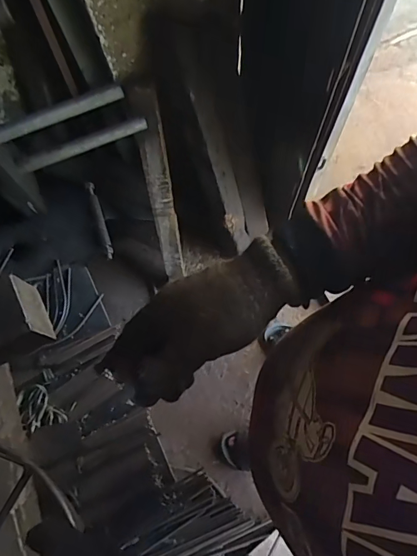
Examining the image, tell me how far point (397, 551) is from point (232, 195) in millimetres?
991

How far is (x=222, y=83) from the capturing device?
94.8 cm

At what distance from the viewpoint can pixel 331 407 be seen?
0.262m

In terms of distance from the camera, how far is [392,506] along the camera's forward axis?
0.201 metres

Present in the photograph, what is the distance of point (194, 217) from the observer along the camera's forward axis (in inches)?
54.66

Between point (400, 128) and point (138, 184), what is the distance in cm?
100.6

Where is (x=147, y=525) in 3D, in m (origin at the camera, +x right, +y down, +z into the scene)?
(-0.114, 0.460, 0.778)

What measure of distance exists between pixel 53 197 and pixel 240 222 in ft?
1.716

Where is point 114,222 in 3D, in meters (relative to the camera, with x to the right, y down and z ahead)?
(-0.273, -0.162, 1.211)

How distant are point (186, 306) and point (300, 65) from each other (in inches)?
29.18

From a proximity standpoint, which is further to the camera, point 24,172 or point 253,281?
point 24,172

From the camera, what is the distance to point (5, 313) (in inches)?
12.05

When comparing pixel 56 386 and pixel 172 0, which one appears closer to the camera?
pixel 172 0

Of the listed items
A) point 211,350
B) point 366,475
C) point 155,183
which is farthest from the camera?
point 155,183

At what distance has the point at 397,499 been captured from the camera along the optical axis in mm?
200

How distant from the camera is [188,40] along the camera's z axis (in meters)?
0.855

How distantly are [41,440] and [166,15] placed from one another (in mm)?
860

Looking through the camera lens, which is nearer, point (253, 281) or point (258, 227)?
point (253, 281)

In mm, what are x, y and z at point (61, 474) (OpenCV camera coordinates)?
(-284, 380, 807)

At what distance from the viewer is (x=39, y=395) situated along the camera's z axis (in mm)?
861

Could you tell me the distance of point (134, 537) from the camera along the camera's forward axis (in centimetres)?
76.9

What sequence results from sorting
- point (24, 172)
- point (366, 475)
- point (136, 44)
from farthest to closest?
point (136, 44) → point (24, 172) → point (366, 475)

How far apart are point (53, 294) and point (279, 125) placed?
26.74 inches
